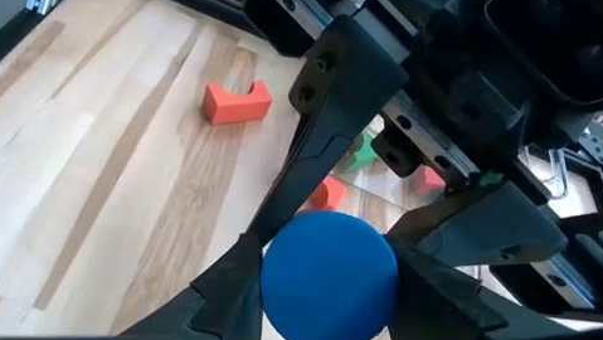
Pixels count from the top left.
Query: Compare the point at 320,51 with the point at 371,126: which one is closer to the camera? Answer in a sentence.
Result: Out of the point at 320,51 and the point at 371,126, closest to the camera is the point at 320,51.
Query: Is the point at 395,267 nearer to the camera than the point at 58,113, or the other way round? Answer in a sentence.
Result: Out of the point at 58,113 and the point at 395,267, closest to the camera is the point at 395,267.
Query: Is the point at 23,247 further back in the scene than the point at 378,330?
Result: Yes.
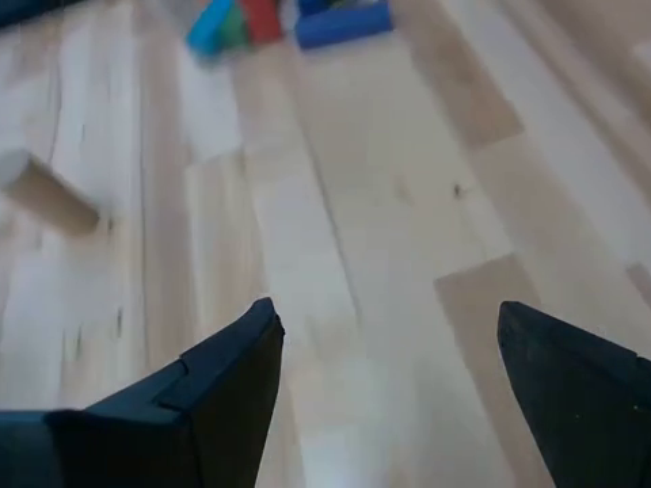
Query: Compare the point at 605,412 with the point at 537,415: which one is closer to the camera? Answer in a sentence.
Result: Out of the point at 605,412 and the point at 537,415, closest to the camera is the point at 605,412.
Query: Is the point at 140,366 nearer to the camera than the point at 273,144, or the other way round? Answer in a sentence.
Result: Out of the point at 273,144 and the point at 140,366, closest to the camera is the point at 140,366.
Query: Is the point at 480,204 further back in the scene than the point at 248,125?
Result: No.
